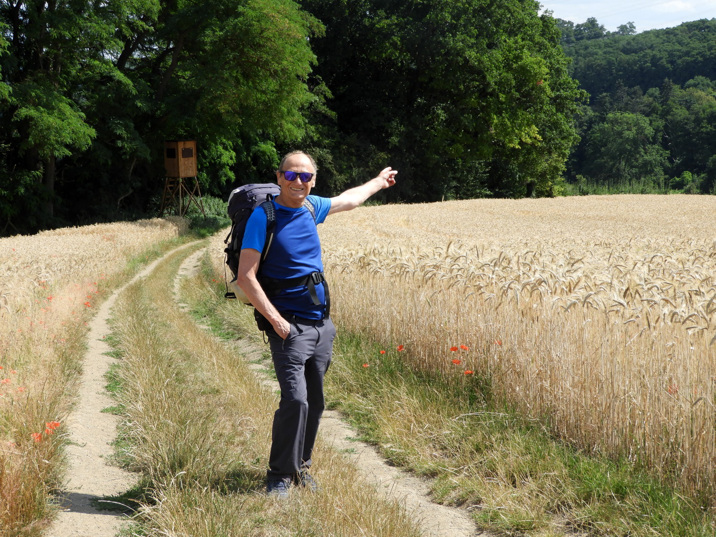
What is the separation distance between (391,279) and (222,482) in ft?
15.6

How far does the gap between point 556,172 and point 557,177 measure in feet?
12.1

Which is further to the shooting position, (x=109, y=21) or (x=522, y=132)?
(x=522, y=132)

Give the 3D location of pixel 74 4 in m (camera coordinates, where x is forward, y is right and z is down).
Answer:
(28.22, -13.14, -12.27)

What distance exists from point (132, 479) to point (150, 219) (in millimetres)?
29352

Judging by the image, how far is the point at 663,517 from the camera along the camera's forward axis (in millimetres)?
3693

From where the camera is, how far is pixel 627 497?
3.97 m

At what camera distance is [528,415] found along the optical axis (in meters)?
5.20

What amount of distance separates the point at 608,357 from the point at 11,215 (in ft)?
109

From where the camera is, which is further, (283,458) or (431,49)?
(431,49)

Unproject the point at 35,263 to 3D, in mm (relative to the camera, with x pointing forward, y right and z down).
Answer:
(13195, -7006, -104)

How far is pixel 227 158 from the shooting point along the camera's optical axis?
4025cm

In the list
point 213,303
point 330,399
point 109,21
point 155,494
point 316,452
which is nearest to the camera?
point 155,494

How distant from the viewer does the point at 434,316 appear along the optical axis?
685cm

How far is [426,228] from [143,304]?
16.0 metres

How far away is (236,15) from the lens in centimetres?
3225

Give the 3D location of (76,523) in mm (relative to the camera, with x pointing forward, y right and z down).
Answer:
(3846, -1779, 1612)

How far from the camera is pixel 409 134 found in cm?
4884

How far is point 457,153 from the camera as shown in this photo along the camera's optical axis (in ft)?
159

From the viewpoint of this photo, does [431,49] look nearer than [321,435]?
No

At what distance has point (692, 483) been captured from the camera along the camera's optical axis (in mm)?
3875

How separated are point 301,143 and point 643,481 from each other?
42.3 meters

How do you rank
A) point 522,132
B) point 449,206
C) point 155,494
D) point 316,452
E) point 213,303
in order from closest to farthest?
point 155,494
point 316,452
point 213,303
point 449,206
point 522,132
